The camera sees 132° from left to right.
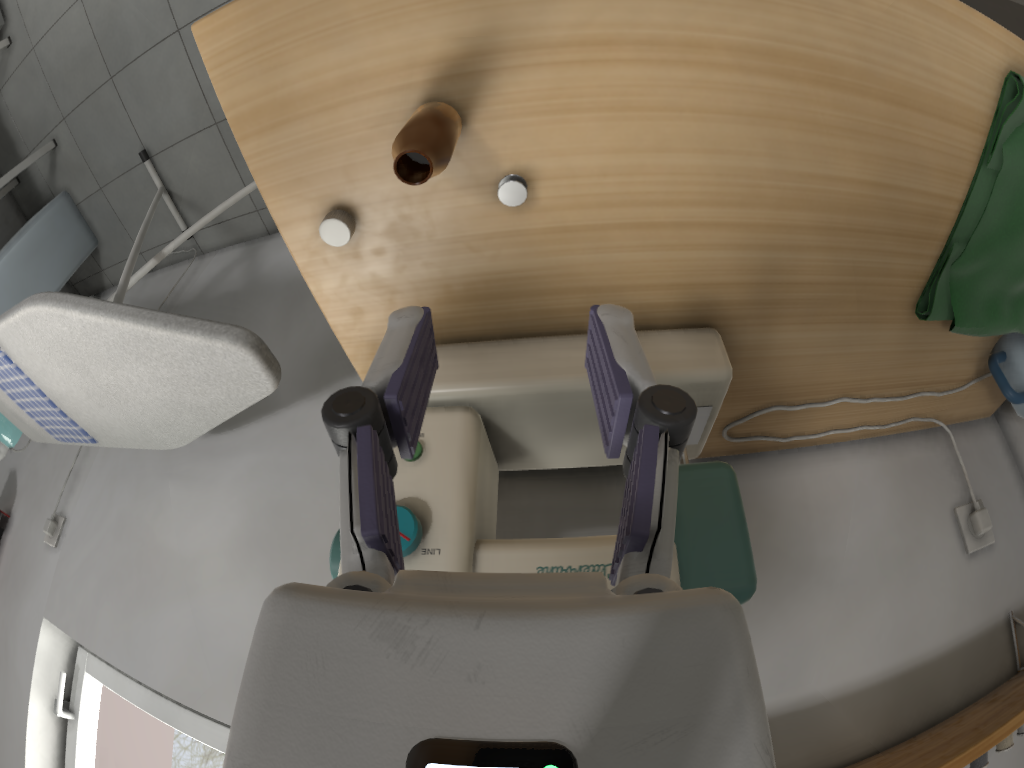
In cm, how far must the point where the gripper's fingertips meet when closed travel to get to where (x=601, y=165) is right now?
21.3

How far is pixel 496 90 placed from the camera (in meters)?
0.239

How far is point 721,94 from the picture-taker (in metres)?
0.226

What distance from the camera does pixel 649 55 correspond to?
0.213m

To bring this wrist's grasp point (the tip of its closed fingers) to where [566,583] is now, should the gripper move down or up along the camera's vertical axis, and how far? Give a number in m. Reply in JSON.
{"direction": "down", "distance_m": 0.037}

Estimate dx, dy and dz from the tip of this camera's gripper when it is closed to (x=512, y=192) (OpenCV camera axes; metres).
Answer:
(0.001, -0.125, 0.152)

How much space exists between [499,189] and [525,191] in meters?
0.018

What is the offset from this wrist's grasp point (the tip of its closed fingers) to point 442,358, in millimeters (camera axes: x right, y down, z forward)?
(-64, -16, 271)

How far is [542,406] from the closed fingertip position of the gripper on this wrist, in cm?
26.1

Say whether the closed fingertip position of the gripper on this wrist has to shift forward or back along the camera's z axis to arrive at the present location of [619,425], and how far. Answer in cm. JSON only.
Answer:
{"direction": "back", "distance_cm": 2.5}

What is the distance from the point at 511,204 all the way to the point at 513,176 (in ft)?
0.067

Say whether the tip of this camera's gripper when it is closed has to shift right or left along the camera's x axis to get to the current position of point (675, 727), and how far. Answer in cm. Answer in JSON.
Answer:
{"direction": "right", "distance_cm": 2.0}

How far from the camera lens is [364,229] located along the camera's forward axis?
0.325 meters

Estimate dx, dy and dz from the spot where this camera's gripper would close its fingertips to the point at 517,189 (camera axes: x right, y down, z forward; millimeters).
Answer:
(4, -126, 150)

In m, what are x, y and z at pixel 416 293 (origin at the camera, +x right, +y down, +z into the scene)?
(-0.084, -0.080, 0.378)

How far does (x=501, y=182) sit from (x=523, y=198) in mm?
20

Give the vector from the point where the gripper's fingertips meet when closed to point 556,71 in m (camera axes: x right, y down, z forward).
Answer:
(0.028, -0.186, 0.091)

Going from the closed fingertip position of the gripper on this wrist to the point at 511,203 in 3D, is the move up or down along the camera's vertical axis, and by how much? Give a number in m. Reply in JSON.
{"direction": "up", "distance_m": 0.119}

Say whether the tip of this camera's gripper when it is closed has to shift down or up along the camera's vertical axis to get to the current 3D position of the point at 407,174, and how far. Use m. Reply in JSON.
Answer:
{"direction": "up", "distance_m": 0.109}

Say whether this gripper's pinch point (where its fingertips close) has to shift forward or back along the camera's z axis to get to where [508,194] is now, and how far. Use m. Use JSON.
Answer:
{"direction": "forward", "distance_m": 0.153}
